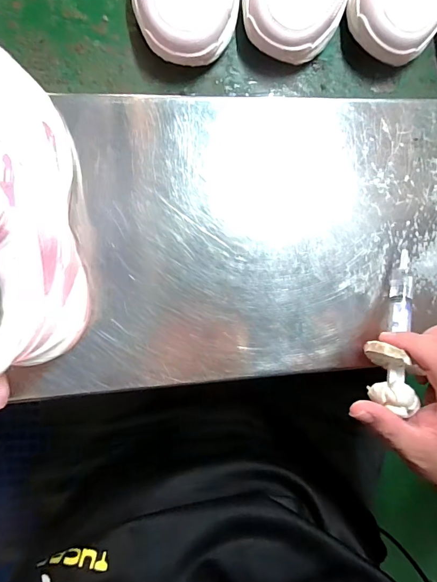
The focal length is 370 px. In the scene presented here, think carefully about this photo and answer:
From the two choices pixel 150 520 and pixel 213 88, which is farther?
pixel 213 88

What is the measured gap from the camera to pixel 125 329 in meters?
0.308

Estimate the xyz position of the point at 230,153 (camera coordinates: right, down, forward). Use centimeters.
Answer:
(1.1, -11.6, 30.6)

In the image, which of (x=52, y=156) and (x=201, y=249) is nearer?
(x=52, y=156)

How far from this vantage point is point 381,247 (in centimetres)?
32.1

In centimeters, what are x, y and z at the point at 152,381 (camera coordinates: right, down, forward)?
(-5.2, 7.2, 31.0)

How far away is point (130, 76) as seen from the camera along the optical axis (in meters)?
0.325

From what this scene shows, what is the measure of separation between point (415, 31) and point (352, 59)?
58mm

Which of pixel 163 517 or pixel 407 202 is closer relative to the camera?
pixel 163 517

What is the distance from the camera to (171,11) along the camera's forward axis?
281 mm

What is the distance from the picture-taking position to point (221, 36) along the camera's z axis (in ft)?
1.003

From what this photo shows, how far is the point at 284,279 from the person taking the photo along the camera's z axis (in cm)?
31.5

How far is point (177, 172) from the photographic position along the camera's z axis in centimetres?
30.3

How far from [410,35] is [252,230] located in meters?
0.221

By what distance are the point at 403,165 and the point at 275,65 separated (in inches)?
5.96

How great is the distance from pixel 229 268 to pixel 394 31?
0.252 metres

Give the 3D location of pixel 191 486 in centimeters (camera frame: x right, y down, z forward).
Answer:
(-2.2, 16.0, 32.0)

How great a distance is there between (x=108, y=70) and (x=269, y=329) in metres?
0.268

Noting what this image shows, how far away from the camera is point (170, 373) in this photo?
310 mm

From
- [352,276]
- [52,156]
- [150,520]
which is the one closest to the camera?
[52,156]

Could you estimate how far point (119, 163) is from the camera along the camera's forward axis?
0.297 metres

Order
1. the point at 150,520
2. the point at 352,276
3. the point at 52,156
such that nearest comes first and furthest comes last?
the point at 52,156 < the point at 150,520 < the point at 352,276

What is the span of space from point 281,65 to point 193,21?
94 millimetres
